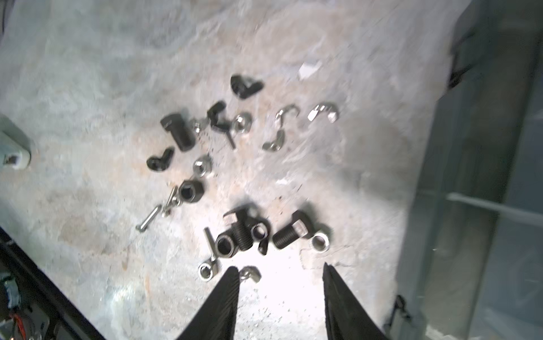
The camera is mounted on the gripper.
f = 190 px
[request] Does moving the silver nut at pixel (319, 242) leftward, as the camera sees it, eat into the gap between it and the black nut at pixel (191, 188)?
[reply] yes
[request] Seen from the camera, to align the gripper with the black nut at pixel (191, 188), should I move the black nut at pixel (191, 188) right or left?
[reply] right
